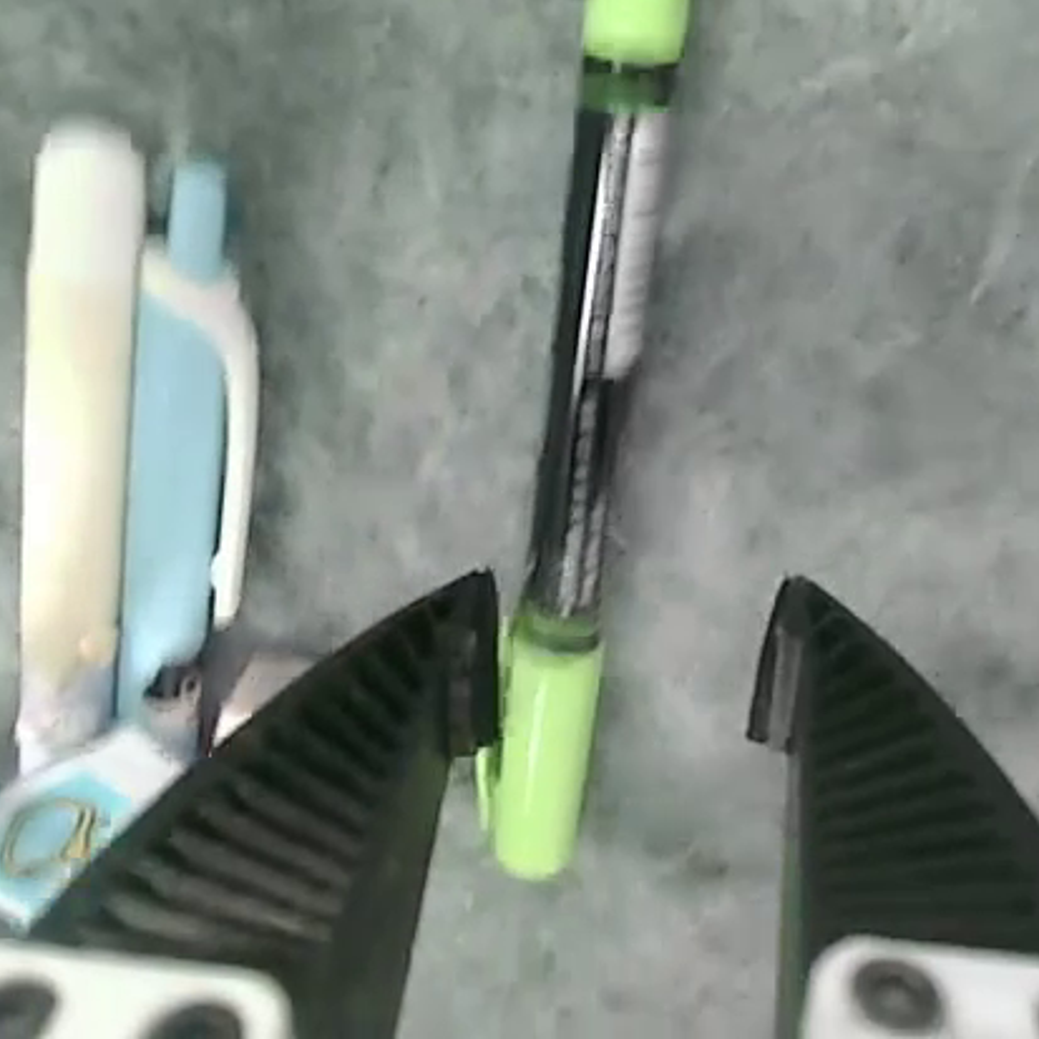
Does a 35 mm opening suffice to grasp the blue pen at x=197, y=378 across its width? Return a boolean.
True
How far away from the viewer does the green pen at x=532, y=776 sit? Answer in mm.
~152 mm
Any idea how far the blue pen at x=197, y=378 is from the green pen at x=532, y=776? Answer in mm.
~67 mm
